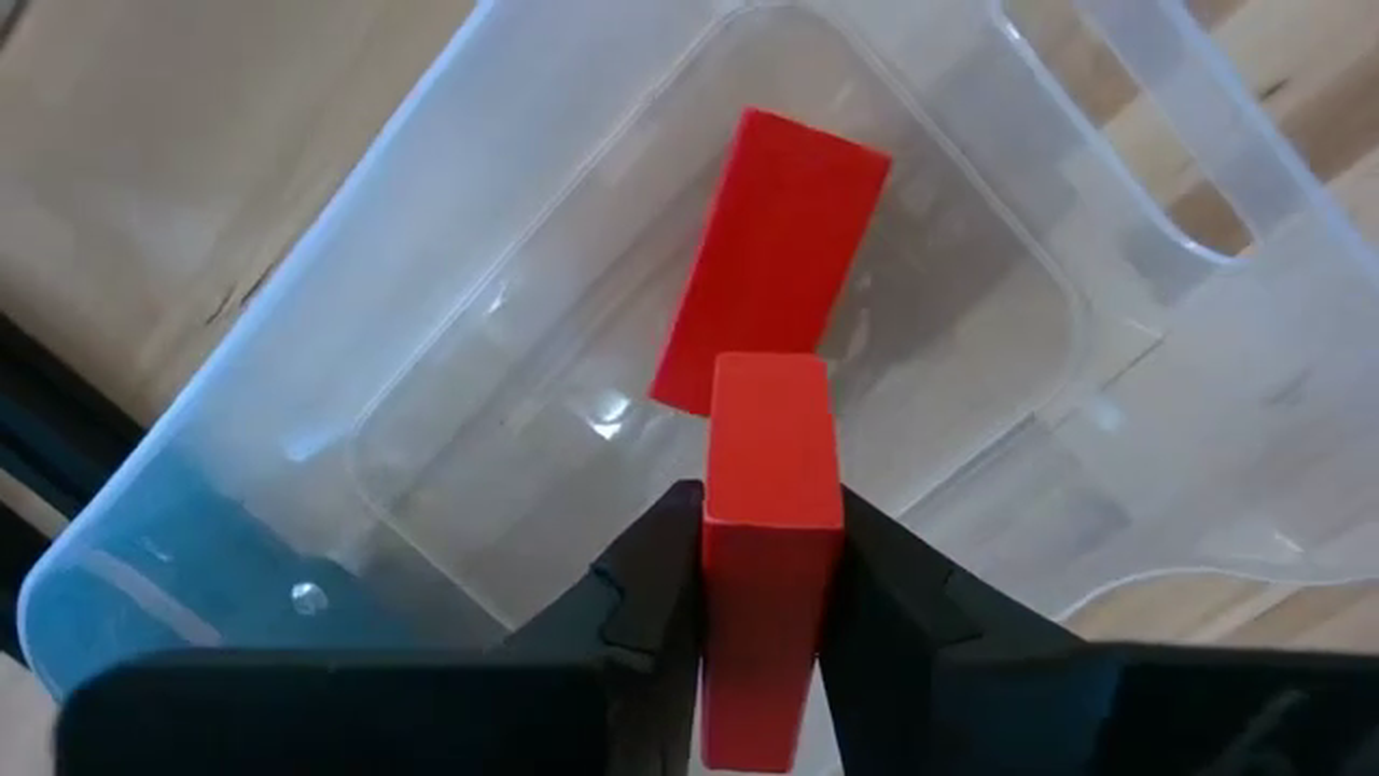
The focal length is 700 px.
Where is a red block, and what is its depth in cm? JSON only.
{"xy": [802, 182], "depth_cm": 13.7}
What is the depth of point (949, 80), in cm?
15.1
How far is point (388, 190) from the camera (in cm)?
16.7
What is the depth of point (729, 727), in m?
0.099
